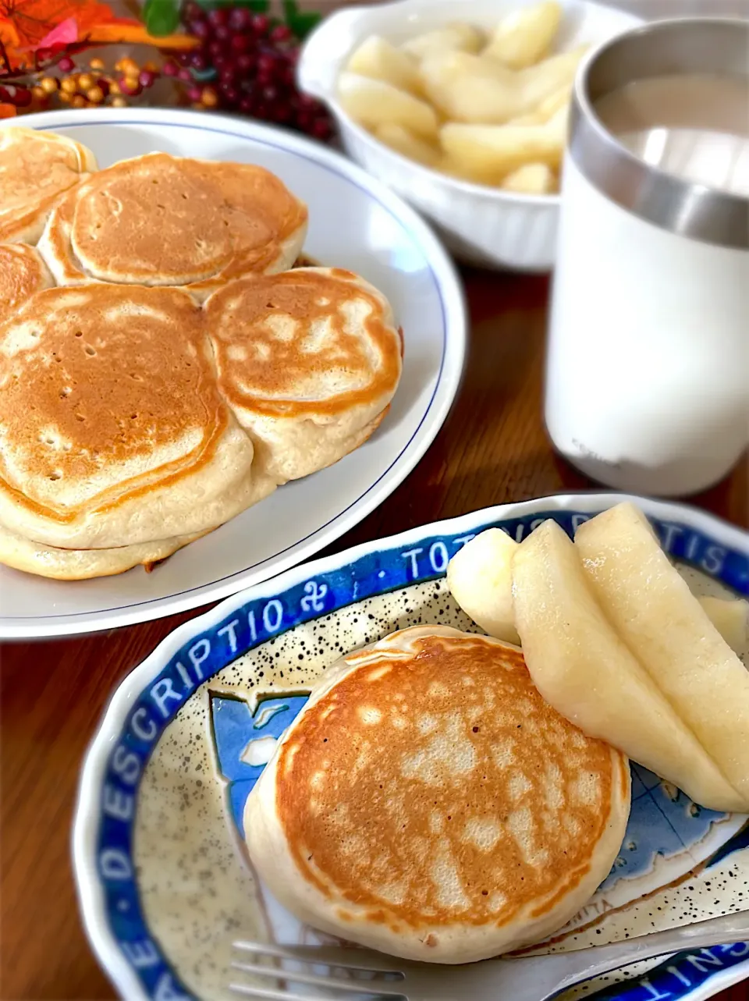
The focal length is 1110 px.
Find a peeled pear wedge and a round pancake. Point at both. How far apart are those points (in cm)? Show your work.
Peeled pear wedge: at (486, 583), depth ≈ 30.0 cm
Round pancake: at (437, 803), depth ≈ 26.9 cm
Difference in the image plane ≈ 5.3 cm
Depth difference = 30.0 − 26.9 = 3.1 cm
Total distance = √(difference in the image plane² + depth difference²) = √(5.3² + 3.1²) = 6.1 cm
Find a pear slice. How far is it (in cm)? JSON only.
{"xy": [601, 671], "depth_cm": 27.3}
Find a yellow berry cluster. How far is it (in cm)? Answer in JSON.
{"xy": [95, 83], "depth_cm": 44.8}
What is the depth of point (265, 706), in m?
0.297
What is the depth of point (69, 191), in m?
0.383
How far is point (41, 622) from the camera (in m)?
0.306
